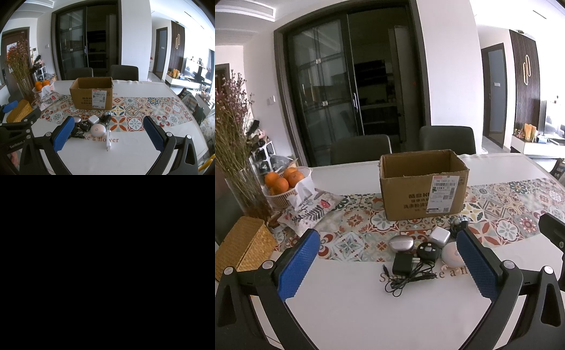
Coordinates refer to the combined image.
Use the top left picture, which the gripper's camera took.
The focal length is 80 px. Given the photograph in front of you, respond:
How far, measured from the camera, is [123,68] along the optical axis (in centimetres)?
100.0

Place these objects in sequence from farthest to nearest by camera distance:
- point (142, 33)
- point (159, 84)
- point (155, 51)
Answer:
point (155, 51), point (142, 33), point (159, 84)

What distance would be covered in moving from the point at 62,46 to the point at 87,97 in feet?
5.95

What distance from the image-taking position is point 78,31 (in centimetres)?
132.0

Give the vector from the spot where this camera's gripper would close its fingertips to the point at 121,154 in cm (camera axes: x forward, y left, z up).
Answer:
(14.0, -5.4, -22.0)

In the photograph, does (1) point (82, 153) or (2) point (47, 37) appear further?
(2) point (47, 37)

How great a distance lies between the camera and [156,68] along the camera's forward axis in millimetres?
3419

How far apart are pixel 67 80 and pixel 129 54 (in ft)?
4.01

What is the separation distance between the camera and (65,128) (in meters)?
0.08

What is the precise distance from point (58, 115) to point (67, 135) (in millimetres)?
459

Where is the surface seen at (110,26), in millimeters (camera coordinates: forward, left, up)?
(1350, -34, 1418)

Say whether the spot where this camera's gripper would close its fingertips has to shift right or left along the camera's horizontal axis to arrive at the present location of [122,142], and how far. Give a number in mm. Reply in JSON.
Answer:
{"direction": "right", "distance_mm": 63}

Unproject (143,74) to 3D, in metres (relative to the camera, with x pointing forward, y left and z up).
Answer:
(1.680, -0.771, 0.401)

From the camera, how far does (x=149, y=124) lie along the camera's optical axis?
8.9 centimetres

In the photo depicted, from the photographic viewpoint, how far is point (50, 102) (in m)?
0.51

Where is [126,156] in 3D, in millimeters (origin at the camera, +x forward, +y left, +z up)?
(262, -72, -261)

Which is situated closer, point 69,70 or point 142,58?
point 69,70

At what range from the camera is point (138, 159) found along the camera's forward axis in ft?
0.80

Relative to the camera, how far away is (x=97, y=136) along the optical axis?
0.33m

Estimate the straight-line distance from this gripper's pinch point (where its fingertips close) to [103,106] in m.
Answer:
0.35

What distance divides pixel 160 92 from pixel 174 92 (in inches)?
78.91

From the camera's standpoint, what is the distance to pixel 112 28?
1377 millimetres

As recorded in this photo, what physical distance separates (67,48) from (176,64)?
3396 mm

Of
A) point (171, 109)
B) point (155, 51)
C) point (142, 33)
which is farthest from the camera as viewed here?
point (155, 51)

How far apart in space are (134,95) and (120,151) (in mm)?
446

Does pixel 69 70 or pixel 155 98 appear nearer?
pixel 155 98

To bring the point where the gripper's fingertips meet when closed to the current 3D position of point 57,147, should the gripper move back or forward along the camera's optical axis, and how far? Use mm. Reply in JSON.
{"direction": "back", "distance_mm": 69}
